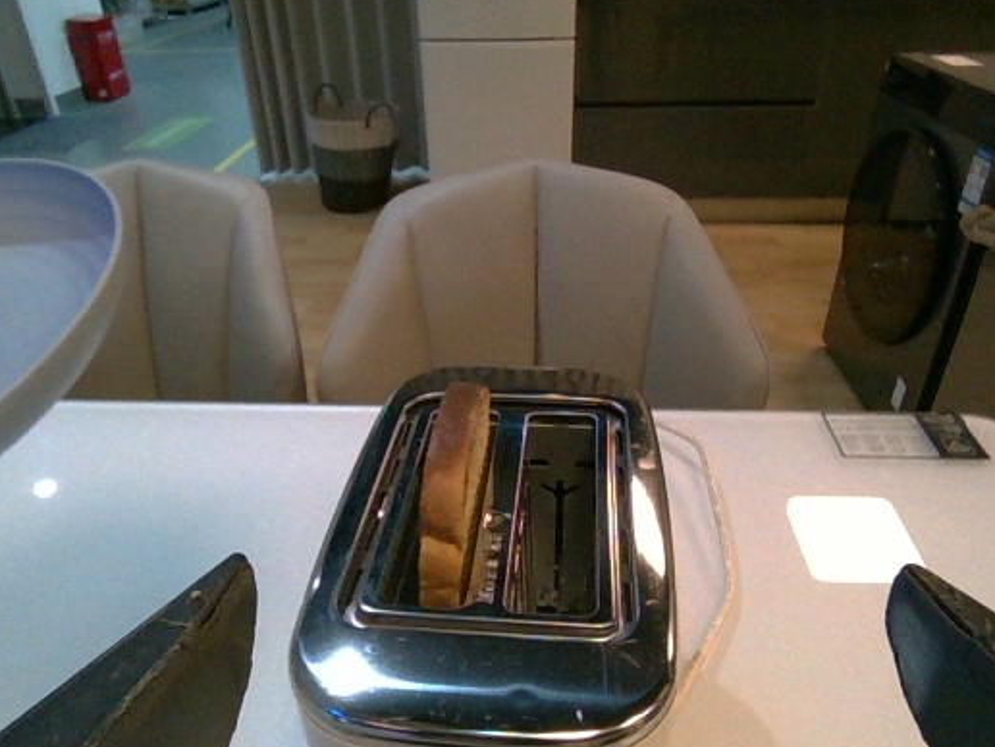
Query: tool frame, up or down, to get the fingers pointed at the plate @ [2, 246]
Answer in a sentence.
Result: In the end effector's frame, pointing straight at the plate @ [2, 246] requires the gripper to move down.
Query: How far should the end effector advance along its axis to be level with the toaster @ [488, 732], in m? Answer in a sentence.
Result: Moving straight along its axis, the tool tip reaches the level of the toaster @ [488, 732] after 0.091 m.
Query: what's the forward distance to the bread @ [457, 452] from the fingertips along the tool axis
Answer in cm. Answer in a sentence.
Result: Only counting the approach direction, the bread @ [457, 452] is forward of the fingertip plane by 19.1 cm.
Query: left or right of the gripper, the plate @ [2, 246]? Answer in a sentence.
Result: The plate @ [2, 246] lies to the gripper's left.
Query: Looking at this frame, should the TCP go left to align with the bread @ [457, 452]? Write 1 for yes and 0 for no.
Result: 1
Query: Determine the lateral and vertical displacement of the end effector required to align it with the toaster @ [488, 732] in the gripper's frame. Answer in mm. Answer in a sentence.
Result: In the gripper frame, pointing the fingers straight at the toaster @ [488, 732] calls for a shift of 14 mm to the left and 148 mm down.
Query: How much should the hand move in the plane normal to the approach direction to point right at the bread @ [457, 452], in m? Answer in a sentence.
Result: To center the bread @ [457, 452] on the tool axis, the gripper moves 0.029 m to the left and 0.103 m down.
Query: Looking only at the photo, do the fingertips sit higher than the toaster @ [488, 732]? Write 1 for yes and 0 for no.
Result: 1.
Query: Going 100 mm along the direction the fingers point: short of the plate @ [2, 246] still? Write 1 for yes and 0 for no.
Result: 1
